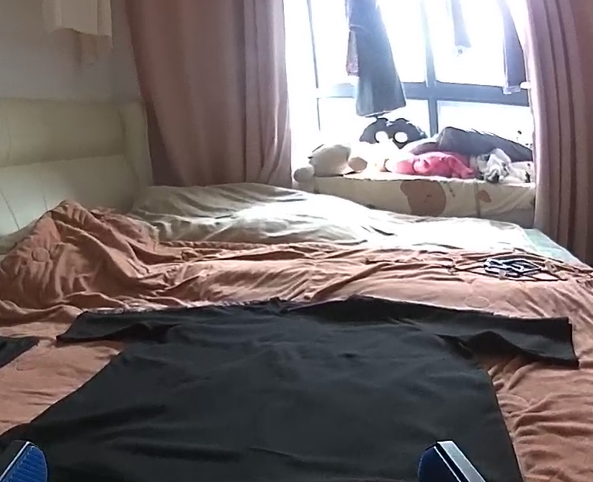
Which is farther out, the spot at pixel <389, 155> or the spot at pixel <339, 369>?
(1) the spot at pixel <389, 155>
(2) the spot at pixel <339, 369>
1

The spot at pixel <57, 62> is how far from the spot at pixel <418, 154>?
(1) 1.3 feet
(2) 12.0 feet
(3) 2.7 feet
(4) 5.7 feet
4

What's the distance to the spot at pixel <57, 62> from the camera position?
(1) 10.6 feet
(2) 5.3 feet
2

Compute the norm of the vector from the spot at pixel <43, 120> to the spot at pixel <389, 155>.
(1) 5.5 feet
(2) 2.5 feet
1

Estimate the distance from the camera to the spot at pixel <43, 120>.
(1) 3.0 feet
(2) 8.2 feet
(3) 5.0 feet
3

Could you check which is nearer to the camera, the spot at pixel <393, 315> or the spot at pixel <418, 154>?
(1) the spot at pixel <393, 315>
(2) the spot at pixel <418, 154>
1

